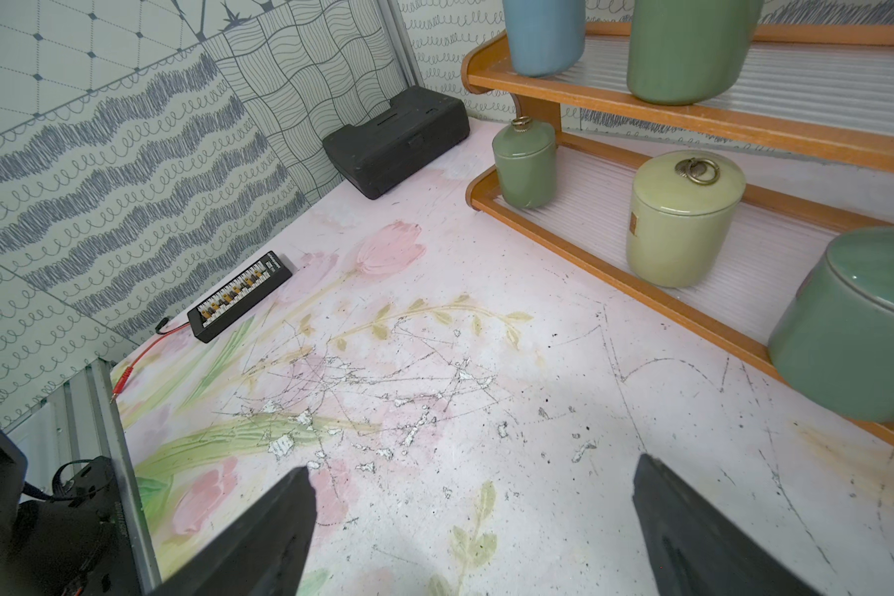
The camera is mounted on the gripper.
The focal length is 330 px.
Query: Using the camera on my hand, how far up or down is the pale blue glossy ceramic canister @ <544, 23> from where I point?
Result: You need 154 millimetres up.
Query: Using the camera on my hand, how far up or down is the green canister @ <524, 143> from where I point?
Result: You need 58 millimetres up.
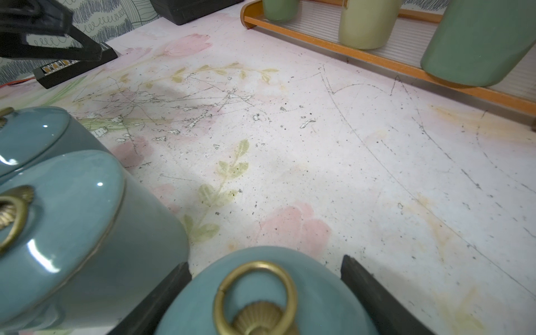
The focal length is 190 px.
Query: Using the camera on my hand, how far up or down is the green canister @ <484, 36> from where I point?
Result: You need 108 millimetres up.
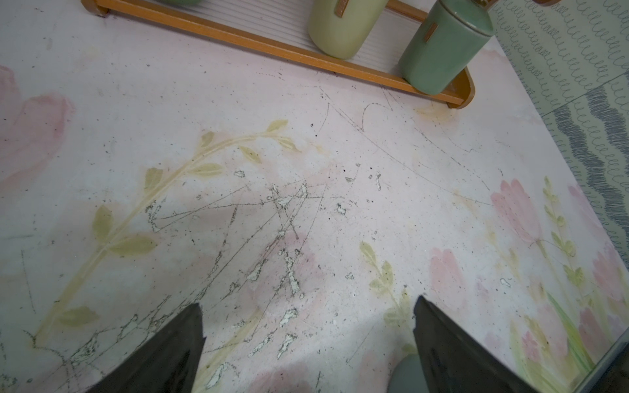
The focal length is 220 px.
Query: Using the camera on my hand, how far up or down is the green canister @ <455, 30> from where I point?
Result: You need 128 millimetres up.
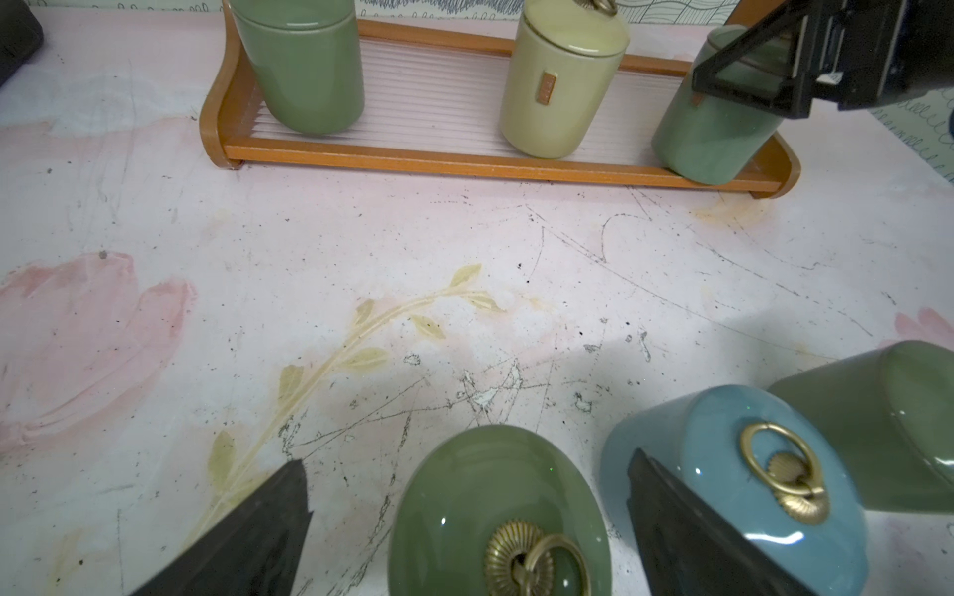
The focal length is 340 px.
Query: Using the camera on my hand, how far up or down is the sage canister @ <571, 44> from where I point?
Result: You need 123 millimetres up.
